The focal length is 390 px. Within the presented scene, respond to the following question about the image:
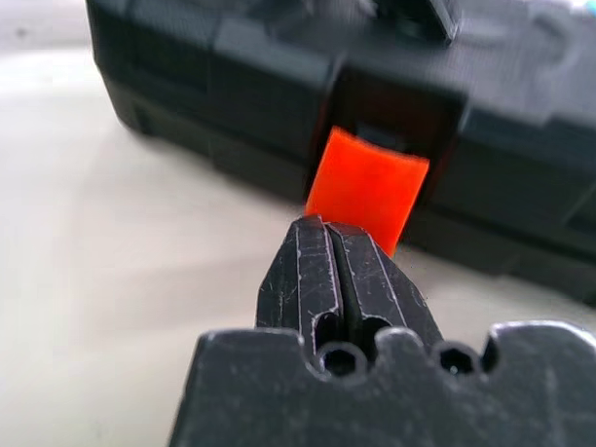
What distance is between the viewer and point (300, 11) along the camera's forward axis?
0.127 meters

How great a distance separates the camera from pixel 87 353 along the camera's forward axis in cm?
10.5

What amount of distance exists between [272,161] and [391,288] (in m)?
0.078

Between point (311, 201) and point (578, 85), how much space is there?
0.092 metres

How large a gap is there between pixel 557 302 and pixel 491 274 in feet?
0.082

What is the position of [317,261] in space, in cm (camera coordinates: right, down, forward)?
(0.4, 0.7, 7.3)

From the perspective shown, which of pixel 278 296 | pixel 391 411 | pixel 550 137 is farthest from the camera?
pixel 550 137

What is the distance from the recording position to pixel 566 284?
0.129 meters

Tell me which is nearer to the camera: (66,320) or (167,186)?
(66,320)

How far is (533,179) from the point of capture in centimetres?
10.4

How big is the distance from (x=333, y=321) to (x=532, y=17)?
165 millimetres

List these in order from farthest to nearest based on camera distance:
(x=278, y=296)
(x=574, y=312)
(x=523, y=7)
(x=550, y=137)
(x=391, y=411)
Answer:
(x=523, y=7)
(x=574, y=312)
(x=550, y=137)
(x=278, y=296)
(x=391, y=411)

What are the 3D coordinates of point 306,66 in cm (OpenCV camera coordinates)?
(0.2, -4.5, 10.9)

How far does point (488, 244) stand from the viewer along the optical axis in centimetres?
12.4

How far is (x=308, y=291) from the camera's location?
6.6 cm

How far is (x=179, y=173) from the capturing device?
0.505ft

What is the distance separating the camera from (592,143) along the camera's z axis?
100 millimetres

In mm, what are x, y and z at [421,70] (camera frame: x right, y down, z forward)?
(36, -45, 111)

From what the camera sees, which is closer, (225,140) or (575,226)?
(575,226)

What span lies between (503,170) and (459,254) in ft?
0.123

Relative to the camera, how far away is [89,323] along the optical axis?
111 millimetres

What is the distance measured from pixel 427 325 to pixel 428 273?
0.080 metres
